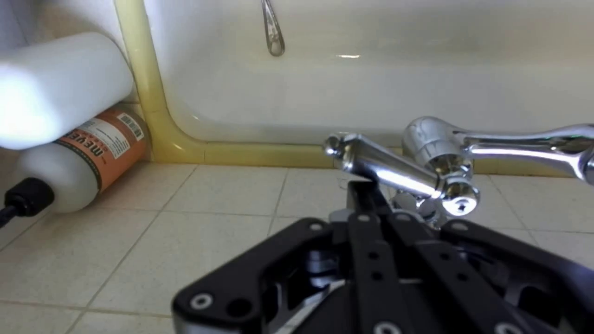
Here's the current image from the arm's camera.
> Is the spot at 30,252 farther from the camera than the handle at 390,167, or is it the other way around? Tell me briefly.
It's the spot at 30,252.
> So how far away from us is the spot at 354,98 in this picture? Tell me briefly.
48.1 cm from the camera.
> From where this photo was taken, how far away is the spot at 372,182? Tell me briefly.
It's about 16.2 cm away.
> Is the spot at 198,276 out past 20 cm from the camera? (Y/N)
Y
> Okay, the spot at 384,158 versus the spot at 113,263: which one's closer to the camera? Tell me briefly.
The spot at 384,158, I think.
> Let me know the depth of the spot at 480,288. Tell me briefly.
Estimated at 8.2 cm.
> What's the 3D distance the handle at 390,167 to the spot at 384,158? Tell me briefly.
Around 0.5 cm.
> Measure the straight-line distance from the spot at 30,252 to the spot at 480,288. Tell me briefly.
It's about 33.6 cm.
